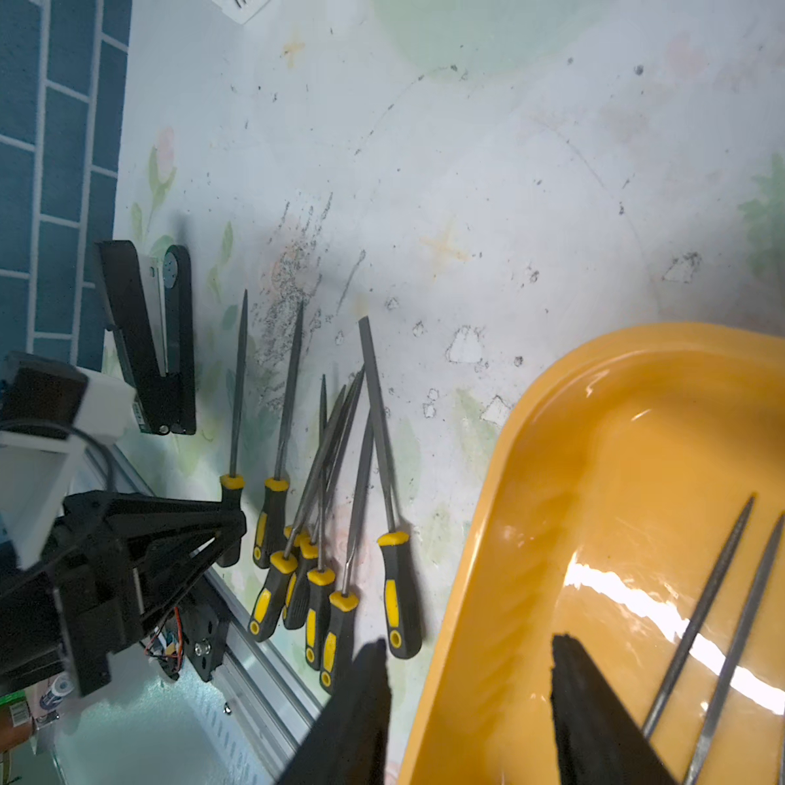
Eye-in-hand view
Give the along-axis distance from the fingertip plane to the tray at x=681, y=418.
3.2 inches
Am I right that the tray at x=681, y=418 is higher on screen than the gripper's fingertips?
Yes
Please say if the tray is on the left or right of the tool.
Right
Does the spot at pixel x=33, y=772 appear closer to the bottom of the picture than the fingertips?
Yes
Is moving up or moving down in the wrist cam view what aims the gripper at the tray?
Up
